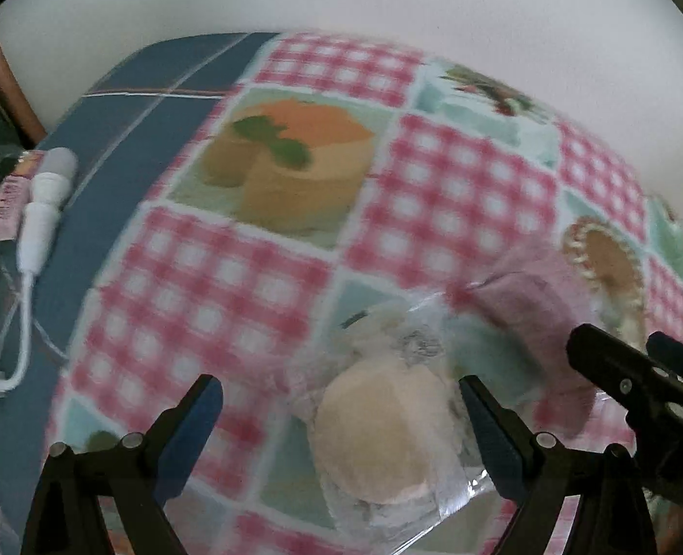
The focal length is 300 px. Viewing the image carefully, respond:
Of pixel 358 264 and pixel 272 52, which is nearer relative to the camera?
pixel 358 264

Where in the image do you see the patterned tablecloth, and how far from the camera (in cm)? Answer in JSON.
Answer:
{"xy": [221, 302], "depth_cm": 13.2}

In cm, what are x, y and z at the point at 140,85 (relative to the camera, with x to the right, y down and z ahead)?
(-21.0, -20.9, 21.4)

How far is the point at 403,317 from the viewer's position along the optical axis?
0.434 ft

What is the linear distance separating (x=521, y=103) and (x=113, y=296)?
0.310m

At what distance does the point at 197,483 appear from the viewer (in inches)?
3.88

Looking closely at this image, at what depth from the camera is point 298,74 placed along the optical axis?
0.186 m

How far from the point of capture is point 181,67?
0.731ft

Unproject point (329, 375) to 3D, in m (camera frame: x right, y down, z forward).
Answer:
(-0.005, 0.041, 0.122)

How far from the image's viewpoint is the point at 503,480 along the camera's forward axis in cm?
6.4

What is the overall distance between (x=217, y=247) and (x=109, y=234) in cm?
8.2

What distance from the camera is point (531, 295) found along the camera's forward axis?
0.353ft

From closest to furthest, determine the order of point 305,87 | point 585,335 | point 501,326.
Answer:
point 585,335 < point 501,326 < point 305,87

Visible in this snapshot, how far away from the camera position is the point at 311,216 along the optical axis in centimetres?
15.0

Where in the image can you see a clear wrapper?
(377, 443)

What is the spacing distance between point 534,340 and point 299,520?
12.8cm

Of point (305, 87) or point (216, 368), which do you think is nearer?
point (216, 368)

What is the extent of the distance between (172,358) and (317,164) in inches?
5.04

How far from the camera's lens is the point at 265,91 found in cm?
18.4
